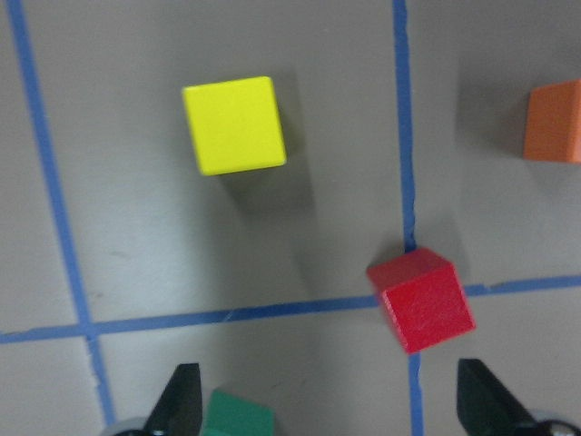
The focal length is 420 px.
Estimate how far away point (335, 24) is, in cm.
27.3
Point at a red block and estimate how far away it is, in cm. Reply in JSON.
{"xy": [420, 291], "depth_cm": 26.0}
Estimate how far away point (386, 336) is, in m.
0.32
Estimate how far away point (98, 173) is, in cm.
28.3
